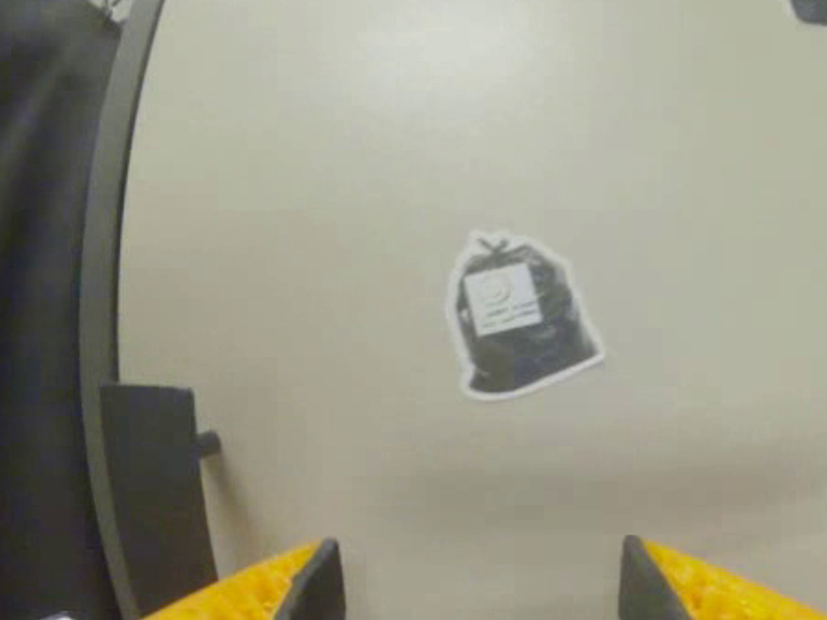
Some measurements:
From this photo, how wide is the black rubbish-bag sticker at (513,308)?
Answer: 4.3 cm
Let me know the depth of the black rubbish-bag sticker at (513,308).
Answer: 19.8 cm
